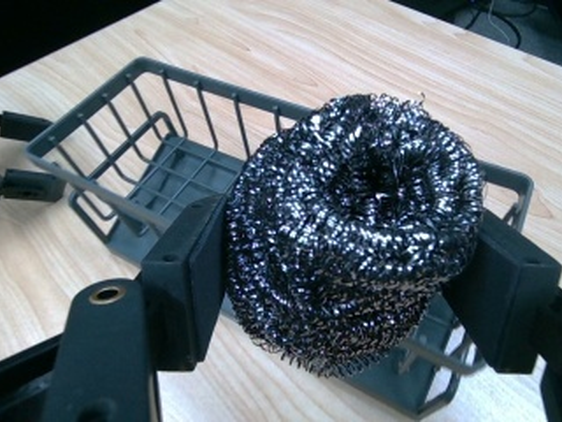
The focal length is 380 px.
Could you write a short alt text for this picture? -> A black gripper holds a shiny metal scourer above a grey wire basket on a wooden-looking table.
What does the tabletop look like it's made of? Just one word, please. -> Wood
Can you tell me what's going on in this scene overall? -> Two black gripper jaws are squeezing a shiny, curly metal scouring pad close to the camera. Behind and beneath it, a grey wire basket sits on a table with a pale wood grain. Another pair of dark gripper-like tips shows at the left edge, and some dark cables are visible in the top right corner.
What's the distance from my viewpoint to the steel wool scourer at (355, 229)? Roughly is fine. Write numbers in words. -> Seven centimetres.
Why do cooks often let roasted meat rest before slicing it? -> Resting helps the meat hold on to its juices, so less runs out when it is cut.
